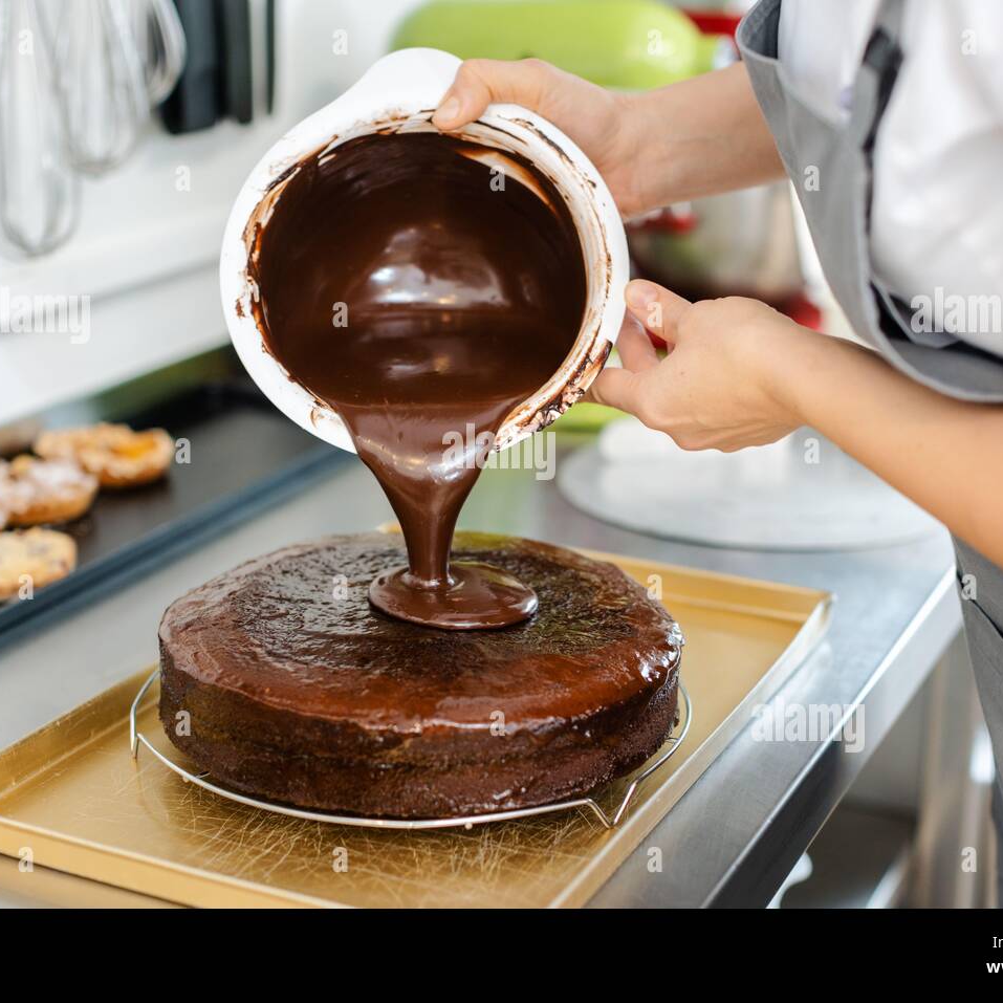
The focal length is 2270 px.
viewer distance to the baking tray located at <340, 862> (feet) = 3.6
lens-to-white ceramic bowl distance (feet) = 3.8
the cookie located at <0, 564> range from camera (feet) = 4.5
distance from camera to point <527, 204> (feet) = 4.0
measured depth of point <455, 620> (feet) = 3.9
